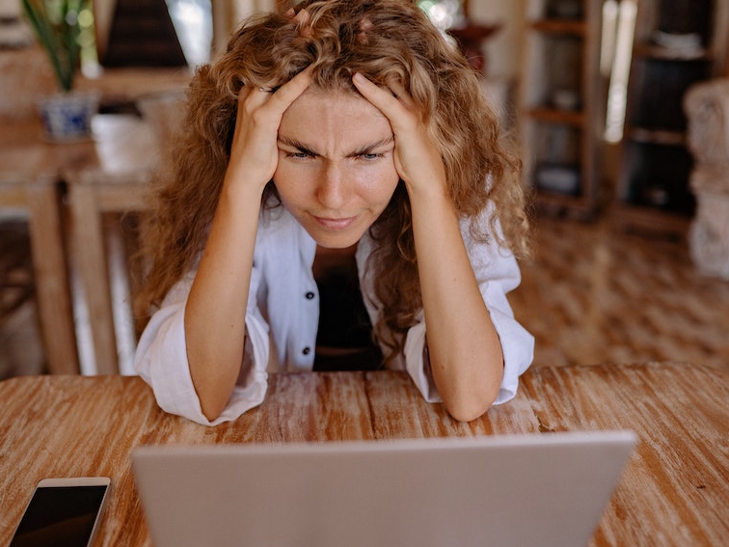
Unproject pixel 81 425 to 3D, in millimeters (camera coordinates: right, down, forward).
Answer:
(-331, 178, 831)

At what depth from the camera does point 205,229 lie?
1.07 metres

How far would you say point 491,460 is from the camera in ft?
1.71

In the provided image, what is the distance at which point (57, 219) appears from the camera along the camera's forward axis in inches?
77.4

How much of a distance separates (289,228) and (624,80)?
388 cm

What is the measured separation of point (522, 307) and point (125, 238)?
1.56m

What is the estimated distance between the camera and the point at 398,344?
1.12m

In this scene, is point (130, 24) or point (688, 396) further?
point (130, 24)

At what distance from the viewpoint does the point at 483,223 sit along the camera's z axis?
1065 millimetres

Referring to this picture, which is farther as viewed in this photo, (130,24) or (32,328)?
(130,24)

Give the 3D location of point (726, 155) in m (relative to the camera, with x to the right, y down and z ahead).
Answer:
(1.54, -0.50, 3.08)

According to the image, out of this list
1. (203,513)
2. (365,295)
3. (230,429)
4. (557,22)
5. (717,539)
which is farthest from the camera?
(557,22)

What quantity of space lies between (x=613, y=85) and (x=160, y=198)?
3.99 m

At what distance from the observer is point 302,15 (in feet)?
2.95

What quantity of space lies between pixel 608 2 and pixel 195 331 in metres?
3.90

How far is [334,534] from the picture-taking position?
0.56m

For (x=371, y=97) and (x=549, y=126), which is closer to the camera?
(x=371, y=97)

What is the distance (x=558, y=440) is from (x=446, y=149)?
53cm

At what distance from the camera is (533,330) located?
2.66 meters

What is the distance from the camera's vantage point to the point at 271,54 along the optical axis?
0.89 meters

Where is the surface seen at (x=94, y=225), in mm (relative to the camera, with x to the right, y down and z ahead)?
(-754, -135, 1988)

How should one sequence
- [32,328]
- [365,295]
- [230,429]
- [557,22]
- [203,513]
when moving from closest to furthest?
[203,513] < [230,429] < [365,295] < [32,328] < [557,22]

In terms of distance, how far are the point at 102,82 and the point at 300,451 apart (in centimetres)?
534
